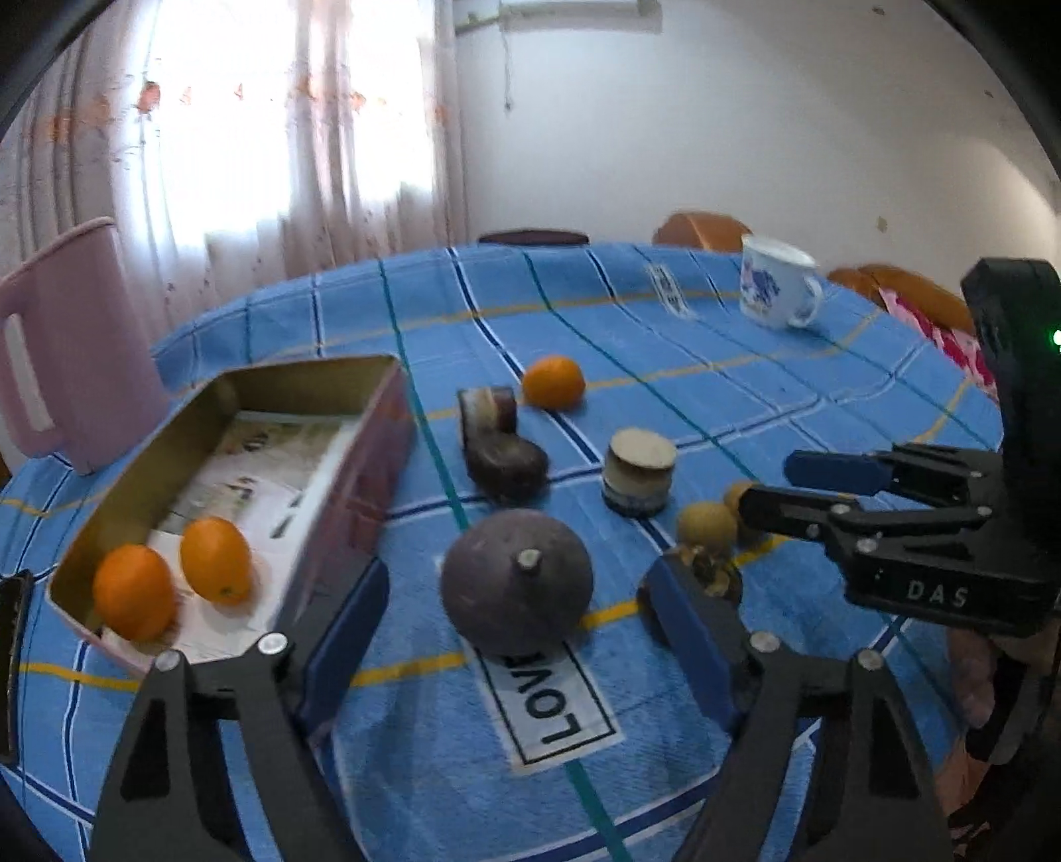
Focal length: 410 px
If the robot pushed the small tan round fruit near [705, 525] sideways toward the purple fruit near [517, 575], would it push to the right or left, as seen by the camera? Left
Is the small tan round fruit near [705, 525] the wrong answer to 'which is more to the left in this image, the small tan round fruit near [705, 525] or the purple fruit near [517, 575]?' Yes
